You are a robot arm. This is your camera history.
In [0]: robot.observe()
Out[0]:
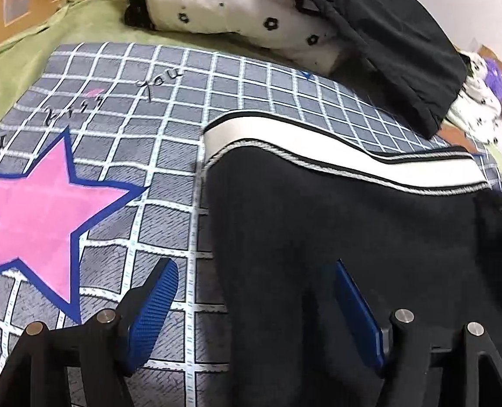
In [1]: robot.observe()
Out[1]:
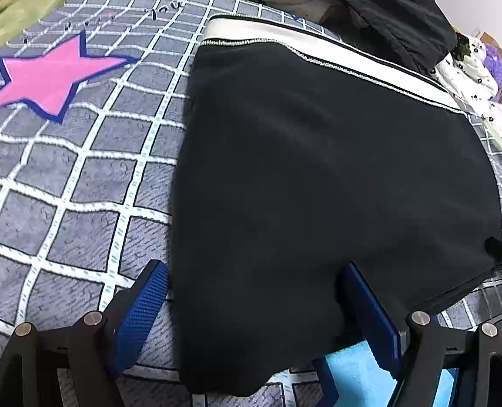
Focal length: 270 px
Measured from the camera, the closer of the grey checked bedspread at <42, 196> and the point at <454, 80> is the grey checked bedspread at <42, 196>.
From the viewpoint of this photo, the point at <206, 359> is nine centimetres away.
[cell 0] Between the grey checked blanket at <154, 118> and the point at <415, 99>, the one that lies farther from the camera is the point at <415, 99>.
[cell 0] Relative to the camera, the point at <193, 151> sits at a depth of twenty-four centimetres.
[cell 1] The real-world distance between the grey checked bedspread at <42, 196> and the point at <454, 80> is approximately ninety-nine centimetres.
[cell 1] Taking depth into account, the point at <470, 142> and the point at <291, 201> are twenty-six centimetres apart.
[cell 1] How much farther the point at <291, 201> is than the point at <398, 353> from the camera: six centimetres.
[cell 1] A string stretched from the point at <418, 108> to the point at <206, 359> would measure twenty-eight centimetres.
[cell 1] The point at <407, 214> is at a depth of fourteen centimetres.
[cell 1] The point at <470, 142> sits twenty-three centimetres from the camera.
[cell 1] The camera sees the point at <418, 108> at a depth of twenty-two centimetres.
